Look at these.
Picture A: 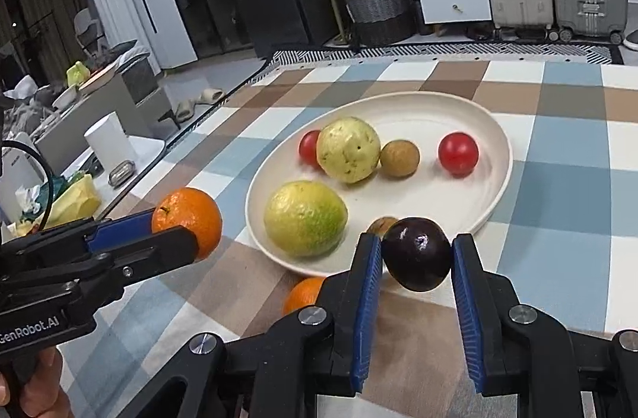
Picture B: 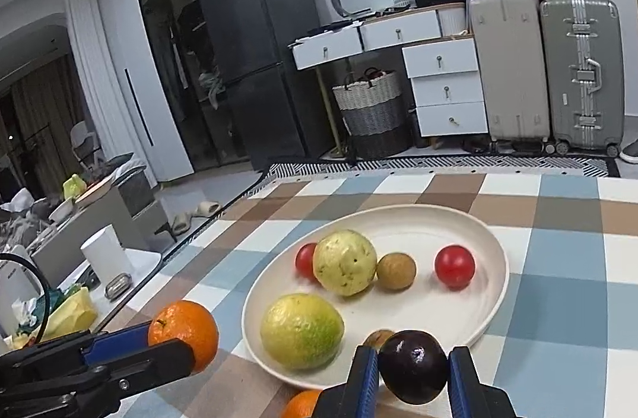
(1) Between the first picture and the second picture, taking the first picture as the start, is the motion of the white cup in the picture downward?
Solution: yes
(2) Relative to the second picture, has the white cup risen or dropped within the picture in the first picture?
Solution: risen
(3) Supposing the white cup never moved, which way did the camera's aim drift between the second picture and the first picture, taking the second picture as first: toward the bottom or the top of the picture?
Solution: the bottom
